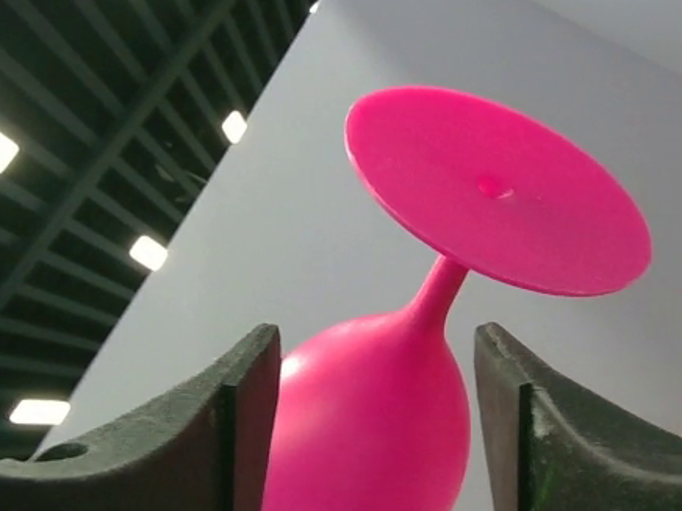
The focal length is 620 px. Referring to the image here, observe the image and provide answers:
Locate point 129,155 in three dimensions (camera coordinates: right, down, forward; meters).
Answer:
(-0.862, -0.407, 2.576)

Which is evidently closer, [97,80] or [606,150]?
[606,150]

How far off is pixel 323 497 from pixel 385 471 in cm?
2.1

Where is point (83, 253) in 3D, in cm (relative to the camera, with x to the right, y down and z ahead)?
(-108.4, -0.5, 266.7)

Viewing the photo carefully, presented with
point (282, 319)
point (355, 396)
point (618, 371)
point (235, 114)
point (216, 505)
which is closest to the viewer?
point (216, 505)

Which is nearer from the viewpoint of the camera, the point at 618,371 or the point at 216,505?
the point at 216,505

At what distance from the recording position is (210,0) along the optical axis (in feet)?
7.869

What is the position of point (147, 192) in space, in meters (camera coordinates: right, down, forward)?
(-0.857, -0.277, 2.808)

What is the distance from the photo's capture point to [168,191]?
116.82 inches

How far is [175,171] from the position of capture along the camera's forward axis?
2.890 meters

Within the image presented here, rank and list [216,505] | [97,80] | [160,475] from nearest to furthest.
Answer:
[160,475] < [216,505] < [97,80]

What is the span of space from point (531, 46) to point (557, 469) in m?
0.758

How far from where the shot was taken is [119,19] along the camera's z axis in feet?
6.984

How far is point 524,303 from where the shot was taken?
0.699 m

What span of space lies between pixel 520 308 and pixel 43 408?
290.0 cm

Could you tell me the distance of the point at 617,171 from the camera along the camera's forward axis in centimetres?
70.8

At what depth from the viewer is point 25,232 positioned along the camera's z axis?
2.303 m

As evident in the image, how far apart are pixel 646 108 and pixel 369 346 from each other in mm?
679

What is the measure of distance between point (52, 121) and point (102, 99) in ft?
0.594

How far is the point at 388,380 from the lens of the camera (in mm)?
171

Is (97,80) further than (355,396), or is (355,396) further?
(97,80)

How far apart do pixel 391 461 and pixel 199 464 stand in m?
0.098

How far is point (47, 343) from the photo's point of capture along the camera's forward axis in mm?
2819
